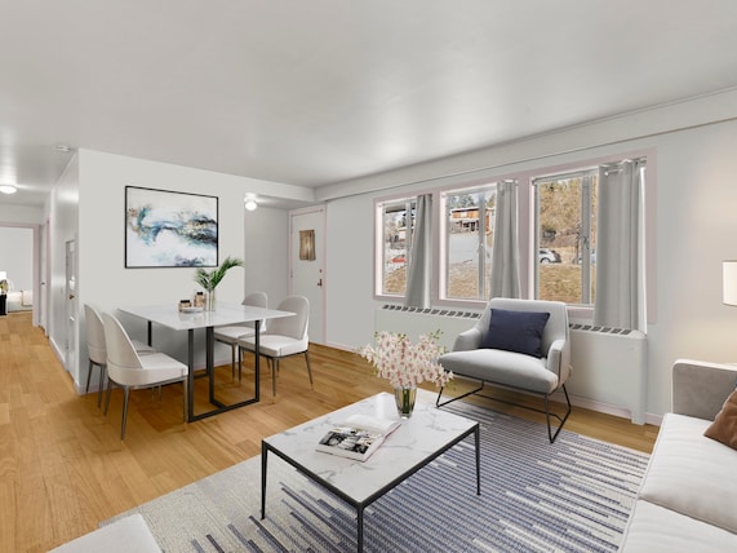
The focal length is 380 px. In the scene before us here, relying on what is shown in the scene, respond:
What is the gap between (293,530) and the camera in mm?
1780

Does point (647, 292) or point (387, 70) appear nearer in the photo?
point (387, 70)

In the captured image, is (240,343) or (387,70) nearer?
(387,70)

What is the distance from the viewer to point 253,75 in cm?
231

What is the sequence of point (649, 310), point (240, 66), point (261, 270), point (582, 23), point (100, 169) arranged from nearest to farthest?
point (582, 23) < point (240, 66) < point (649, 310) < point (100, 169) < point (261, 270)

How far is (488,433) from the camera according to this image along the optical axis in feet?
9.16

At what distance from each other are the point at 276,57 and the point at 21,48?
128cm

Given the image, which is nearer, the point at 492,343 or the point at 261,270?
the point at 492,343

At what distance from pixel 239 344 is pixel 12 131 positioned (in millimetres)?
2579

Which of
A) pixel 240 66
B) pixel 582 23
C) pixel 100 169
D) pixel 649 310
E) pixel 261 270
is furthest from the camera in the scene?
pixel 261 270

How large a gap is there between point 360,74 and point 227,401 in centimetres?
291

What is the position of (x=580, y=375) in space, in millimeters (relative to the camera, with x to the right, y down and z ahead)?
(1802, 840, 3277)

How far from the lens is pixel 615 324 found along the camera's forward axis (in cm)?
313

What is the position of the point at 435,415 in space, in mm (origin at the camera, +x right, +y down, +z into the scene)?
(372, 770, 2138)

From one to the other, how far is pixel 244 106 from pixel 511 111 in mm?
1962

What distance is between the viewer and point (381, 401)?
2.37 meters

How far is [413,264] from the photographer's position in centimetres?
452

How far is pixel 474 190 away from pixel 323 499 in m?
3.30

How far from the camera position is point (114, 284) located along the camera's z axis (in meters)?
3.85

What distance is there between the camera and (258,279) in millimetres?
6163

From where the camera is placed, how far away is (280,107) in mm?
2796

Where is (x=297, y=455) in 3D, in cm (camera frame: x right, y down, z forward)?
(-31, 79, 171)

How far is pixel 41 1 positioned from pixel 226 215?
3.11m
